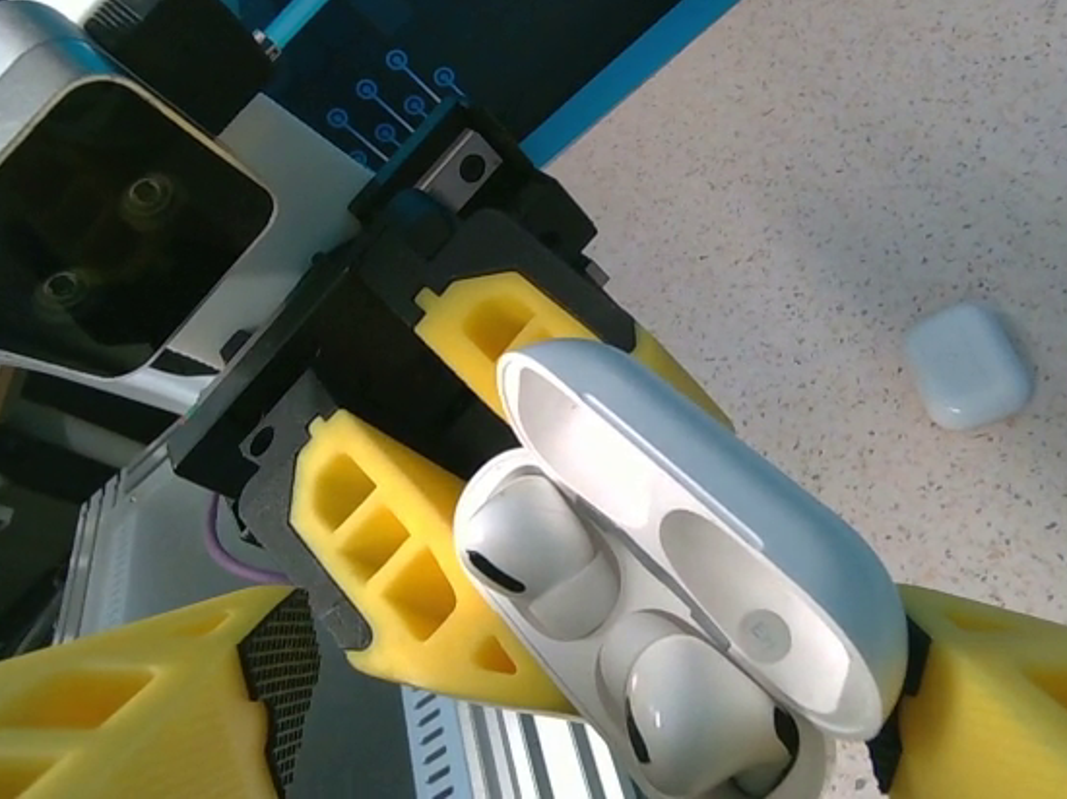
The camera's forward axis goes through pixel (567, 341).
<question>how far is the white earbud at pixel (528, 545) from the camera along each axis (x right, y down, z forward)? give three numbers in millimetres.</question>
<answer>-5, 24, 91</answer>
